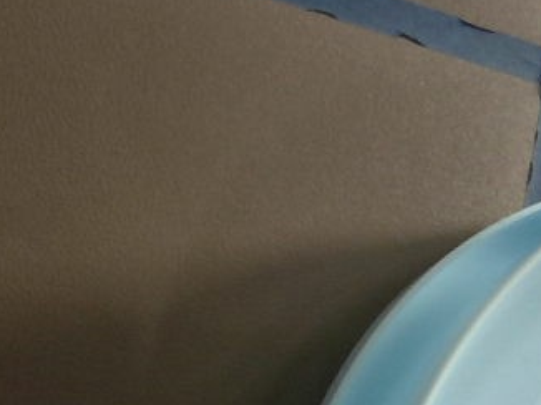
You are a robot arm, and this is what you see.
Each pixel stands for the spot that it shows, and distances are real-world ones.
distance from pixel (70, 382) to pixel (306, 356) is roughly 5 centimeters
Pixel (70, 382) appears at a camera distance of 16 centimeters.
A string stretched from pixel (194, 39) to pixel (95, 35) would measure 2 centimeters.
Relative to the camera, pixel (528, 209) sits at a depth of 19 centimeters.
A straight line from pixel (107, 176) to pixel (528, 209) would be 10 centimeters long.
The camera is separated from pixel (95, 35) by 16 centimeters.
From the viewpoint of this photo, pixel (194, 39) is 17 centimeters away.
